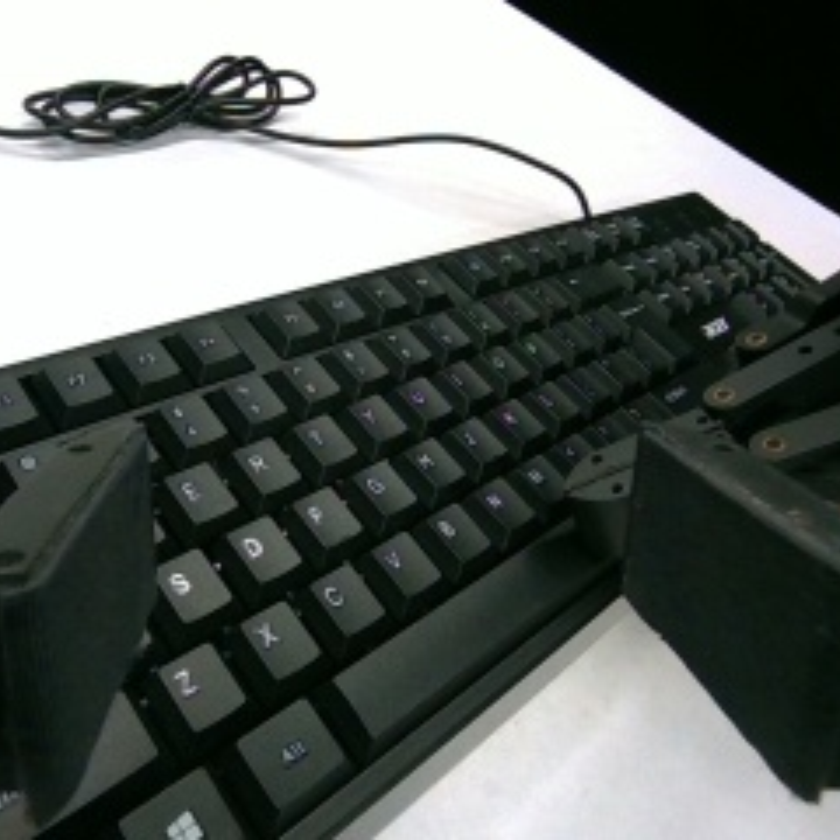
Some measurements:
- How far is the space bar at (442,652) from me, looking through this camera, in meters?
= 0.167
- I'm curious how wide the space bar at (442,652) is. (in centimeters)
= 1.7
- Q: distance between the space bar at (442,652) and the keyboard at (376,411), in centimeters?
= 6.9
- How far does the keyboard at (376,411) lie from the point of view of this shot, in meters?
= 0.208
